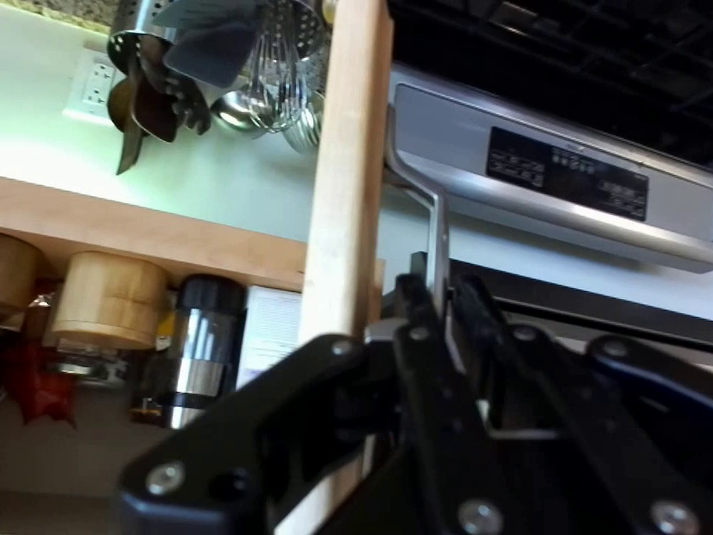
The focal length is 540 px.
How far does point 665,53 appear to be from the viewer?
2.911 feet

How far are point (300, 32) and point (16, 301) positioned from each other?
45.4 centimetres

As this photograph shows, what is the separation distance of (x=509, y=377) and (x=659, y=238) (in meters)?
0.958

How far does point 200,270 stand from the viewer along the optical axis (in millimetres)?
493

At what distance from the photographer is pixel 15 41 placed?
765 mm

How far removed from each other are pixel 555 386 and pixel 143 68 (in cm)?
70.1

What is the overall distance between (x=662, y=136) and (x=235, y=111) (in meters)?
0.822

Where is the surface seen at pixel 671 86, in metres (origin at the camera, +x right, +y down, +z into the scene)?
(0.551, -0.317, 0.967)

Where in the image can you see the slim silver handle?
(437, 238)

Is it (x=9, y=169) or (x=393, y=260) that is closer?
(x=9, y=169)

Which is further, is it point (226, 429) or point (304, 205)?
point (304, 205)

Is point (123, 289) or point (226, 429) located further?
point (123, 289)

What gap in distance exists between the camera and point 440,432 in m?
0.088

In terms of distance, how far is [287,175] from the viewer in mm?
865

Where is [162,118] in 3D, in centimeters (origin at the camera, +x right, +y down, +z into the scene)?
(-24.8, -19.0, 69.0)

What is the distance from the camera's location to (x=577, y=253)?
1.040m

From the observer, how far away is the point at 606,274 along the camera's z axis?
41.61 inches

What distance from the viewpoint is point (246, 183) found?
835mm
